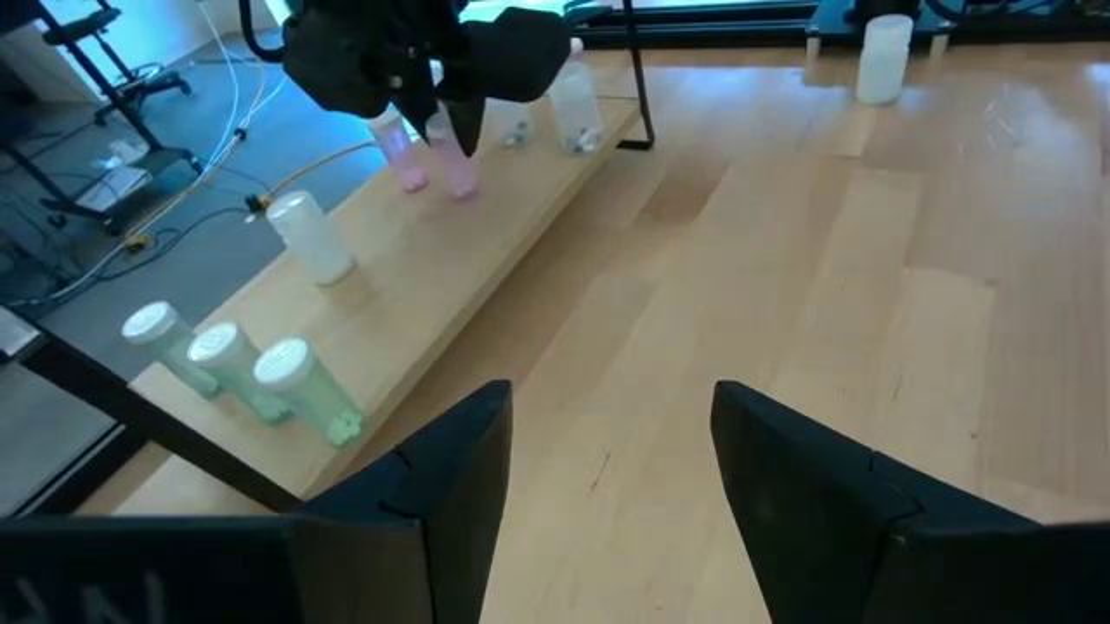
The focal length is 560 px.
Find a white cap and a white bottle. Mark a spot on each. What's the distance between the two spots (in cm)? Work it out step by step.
White cap: at (283, 366), depth ≈ 25.9 cm
White bottle: at (885, 58), depth ≈ 44.2 cm
Offset across the image ≈ 45.0 cm
Depth offset = 44.2 − 25.9 = 18.3 cm
Straight-line distance = √(offset across the image² + depth offset²) = √(45.0² + 18.3²) = 48.6 cm
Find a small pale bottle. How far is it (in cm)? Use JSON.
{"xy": [226, 354], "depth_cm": 28.4}
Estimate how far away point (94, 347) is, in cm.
209.5
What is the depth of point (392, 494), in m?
0.06
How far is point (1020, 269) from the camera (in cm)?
32.4
